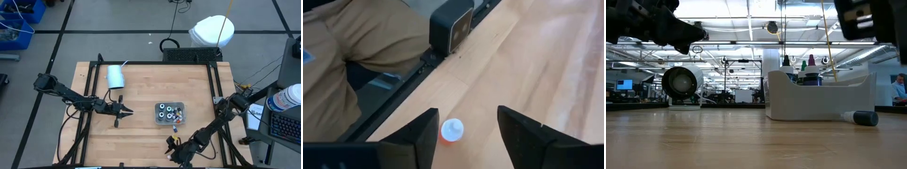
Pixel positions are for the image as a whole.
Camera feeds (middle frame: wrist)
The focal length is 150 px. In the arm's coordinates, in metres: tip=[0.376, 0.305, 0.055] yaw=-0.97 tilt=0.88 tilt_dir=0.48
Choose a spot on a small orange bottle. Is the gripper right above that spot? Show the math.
Small orange bottle: pixel (451, 130)
Going straight down, the gripper lands at: (457, 128)
Gap right in the picture ≈ -0.011 m
Gap up in the picture ≈ -0.011 m
Picture right, in the arm's axes = (cos(yaw), sin(yaw)) = (cos(-0.97), sin(-0.97)) = (0.565, -0.825)
Picture up, in the arm's axes = (-sin(yaw), cos(yaw)) = (0.825, 0.565)
Move = gap right · picture right + gap up · picture up = -0.011 · (0.565, -0.825) + (-0.011) · (0.825, 0.565) = (-0.015, 0.003) m
New position = tip + move = (0.376, 0.305) + (-0.015, 0.003) = (0.361, 0.308) m
Length of the move = √((-0.015)² + 0.003²) = 0.015 m
Lined up (within 0.02 m)? 0.015 < 0.02, so yes
